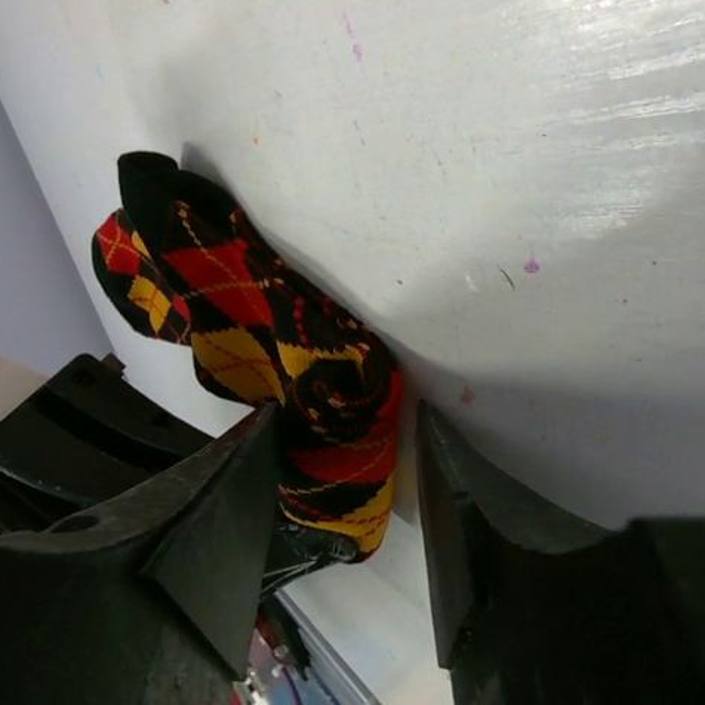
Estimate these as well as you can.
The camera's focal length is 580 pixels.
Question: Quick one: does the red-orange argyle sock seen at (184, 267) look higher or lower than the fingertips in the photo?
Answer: higher

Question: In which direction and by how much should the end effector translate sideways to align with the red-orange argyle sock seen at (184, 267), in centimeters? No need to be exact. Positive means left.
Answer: 5

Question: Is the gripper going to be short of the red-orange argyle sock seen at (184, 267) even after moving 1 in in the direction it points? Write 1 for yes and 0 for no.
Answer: 1

